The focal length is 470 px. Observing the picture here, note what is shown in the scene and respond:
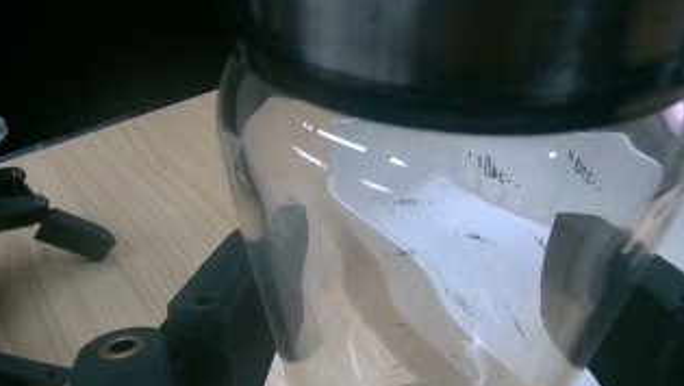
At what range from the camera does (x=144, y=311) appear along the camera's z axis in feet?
0.943

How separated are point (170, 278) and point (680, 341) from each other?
0.291 m

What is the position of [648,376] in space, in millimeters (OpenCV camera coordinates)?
(48, 29, 69)

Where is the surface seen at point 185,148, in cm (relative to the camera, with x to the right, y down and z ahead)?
(-13.2, -3.7, 41.9)

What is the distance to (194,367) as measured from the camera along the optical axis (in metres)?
0.071

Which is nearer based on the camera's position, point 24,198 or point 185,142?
point 24,198

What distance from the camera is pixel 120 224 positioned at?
13.75 inches

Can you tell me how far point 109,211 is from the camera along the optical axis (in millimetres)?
361

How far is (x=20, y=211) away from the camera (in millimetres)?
282

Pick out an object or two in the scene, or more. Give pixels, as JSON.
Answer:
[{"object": "clear glass jar", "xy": [467, 252]}]

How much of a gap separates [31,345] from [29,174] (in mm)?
178

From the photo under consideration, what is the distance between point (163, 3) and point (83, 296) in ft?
1.260

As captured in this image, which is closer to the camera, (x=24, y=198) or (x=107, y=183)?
(x=24, y=198)

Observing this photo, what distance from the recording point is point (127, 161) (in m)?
0.409

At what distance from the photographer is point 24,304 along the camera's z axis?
0.298m

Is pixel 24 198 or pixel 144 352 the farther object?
pixel 24 198

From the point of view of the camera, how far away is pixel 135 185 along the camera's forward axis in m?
0.384
